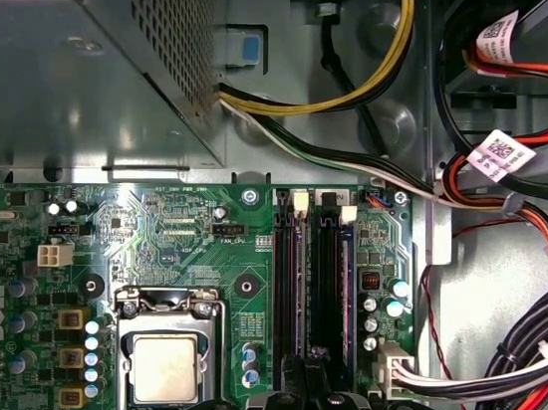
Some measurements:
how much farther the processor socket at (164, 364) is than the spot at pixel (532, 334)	0.04 m.
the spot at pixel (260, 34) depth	0.21 m.
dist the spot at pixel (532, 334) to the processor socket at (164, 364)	0.15 m.
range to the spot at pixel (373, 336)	0.18 m.
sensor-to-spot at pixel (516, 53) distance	0.15 m.
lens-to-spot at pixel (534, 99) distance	0.20 m.
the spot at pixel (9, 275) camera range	0.19 m.
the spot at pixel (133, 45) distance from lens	0.07 m.
